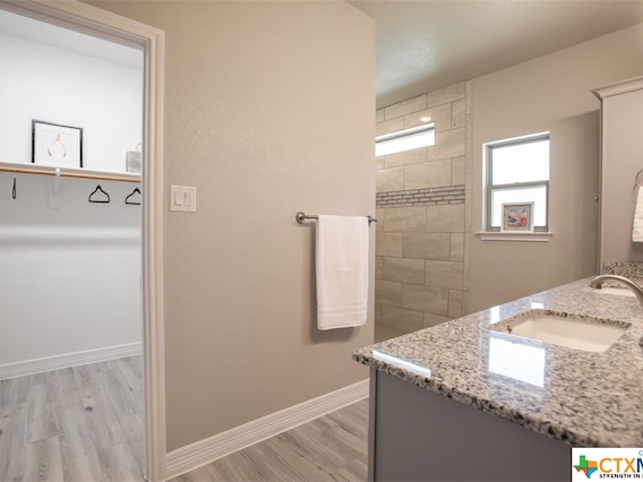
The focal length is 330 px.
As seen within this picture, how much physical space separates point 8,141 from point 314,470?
2.93 metres

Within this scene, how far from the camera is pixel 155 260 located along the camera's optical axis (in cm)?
137

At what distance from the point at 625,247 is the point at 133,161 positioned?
11.5ft

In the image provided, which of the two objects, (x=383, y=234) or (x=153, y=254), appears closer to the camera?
(x=153, y=254)

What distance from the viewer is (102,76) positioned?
2.69 meters

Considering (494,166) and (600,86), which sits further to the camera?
(494,166)

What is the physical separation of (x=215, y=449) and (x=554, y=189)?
2.88 meters

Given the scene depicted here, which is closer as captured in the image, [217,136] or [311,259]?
[217,136]

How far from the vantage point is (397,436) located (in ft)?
2.35

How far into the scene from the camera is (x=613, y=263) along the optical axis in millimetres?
2080

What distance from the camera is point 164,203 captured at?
4.60 feet

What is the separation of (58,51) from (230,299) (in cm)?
251

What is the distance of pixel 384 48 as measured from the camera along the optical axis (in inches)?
98.9

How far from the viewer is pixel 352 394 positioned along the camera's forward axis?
2.16 metres

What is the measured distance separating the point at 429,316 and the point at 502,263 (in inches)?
33.0

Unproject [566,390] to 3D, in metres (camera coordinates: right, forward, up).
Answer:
(0.42, 0.59, -0.26)

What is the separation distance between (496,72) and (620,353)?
9.25 ft

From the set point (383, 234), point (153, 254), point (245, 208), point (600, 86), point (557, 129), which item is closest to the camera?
point (153, 254)

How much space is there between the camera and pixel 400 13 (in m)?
2.10

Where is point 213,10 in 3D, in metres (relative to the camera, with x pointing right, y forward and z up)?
(-0.50, 1.52, 1.06)

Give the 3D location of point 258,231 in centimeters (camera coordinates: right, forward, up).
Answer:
(-33, 170, 5)

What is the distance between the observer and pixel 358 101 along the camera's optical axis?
2131 millimetres

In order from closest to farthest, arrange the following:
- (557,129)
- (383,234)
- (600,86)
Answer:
(600,86) < (557,129) < (383,234)
